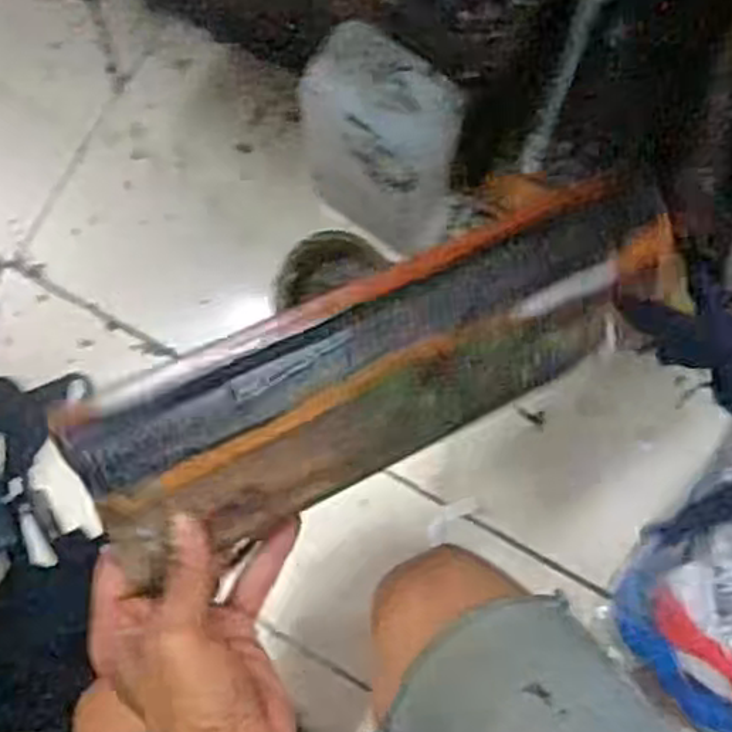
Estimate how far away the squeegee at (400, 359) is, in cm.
48.4
